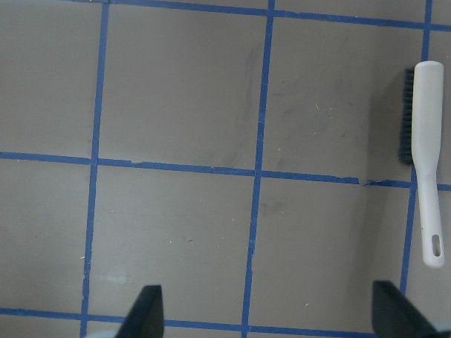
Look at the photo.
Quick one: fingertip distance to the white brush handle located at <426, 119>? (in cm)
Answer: The gap between the jaw tips and the white brush handle located at <426, 119> is about 40.5 cm.
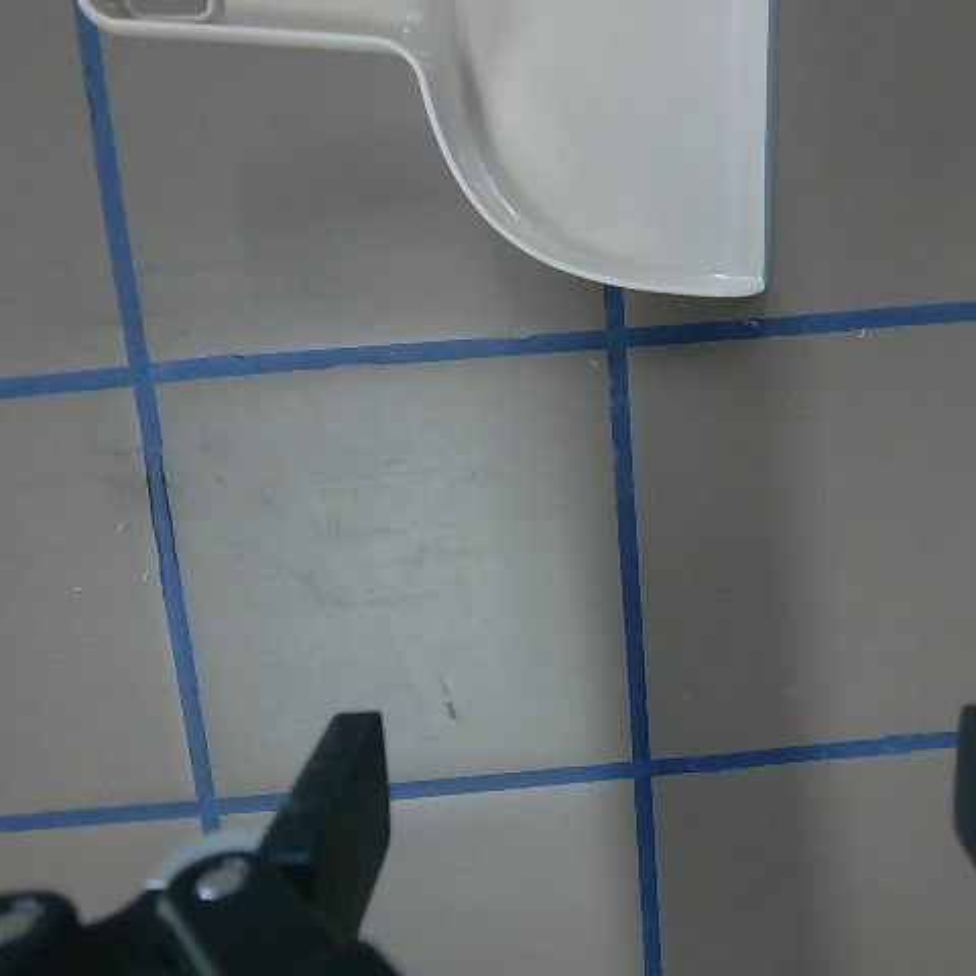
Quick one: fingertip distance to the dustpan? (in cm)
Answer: The gap between the jaw tips and the dustpan is about 36.7 cm.
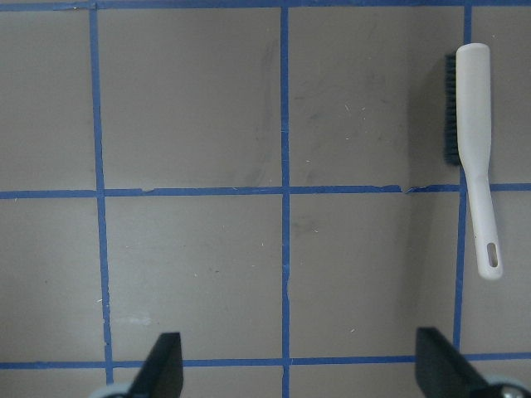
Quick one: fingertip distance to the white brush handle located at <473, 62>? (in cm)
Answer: The gap between the jaw tips and the white brush handle located at <473, 62> is about 42.3 cm.
